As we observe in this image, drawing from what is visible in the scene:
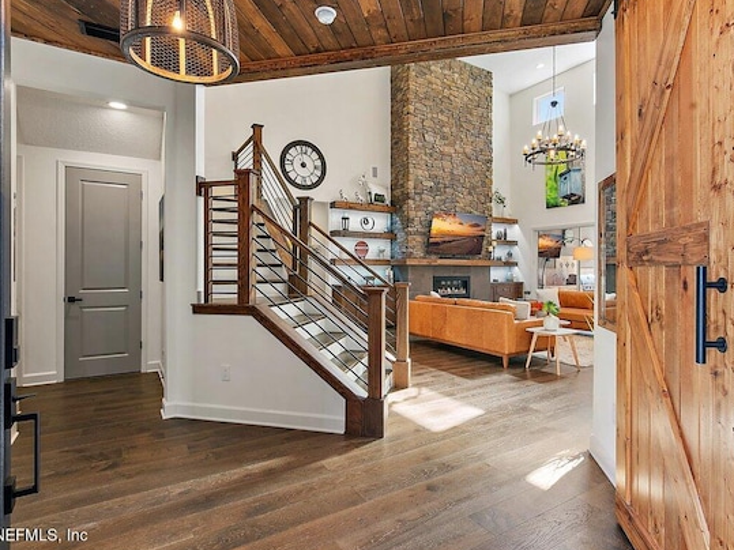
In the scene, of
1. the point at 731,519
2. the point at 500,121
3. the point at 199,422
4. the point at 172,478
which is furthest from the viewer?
the point at 500,121

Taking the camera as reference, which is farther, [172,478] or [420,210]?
[420,210]

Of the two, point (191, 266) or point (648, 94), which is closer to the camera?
point (648, 94)

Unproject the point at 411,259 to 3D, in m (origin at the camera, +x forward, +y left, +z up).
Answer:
(8.13, -0.88, 0.31)

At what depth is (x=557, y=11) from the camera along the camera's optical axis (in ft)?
8.46

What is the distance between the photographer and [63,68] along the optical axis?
3102 mm

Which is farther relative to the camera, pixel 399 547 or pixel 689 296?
pixel 399 547

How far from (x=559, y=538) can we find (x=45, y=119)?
5339 millimetres

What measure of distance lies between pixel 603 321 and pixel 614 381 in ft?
1.23

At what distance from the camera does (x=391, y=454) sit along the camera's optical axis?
2850 millimetres

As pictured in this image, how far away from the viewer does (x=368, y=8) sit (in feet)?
8.56

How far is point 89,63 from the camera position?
3.19 m

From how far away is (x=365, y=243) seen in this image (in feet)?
26.7

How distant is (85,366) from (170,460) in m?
3.01

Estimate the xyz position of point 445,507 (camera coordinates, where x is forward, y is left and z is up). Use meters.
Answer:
(2.23, -0.42, -1.23)

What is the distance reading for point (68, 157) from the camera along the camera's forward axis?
4.85 m

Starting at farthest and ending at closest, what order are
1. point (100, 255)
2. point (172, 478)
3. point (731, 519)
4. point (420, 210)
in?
point (420, 210) > point (100, 255) > point (172, 478) > point (731, 519)

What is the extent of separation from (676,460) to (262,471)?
7.02 ft

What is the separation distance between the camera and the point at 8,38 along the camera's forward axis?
3.01ft

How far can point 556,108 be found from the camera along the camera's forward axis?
31.9 feet

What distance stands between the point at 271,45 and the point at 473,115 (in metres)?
7.10

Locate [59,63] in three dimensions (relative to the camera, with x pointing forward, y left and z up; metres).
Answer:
(3.08, 2.25, 1.55)

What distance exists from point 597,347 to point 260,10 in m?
3.10
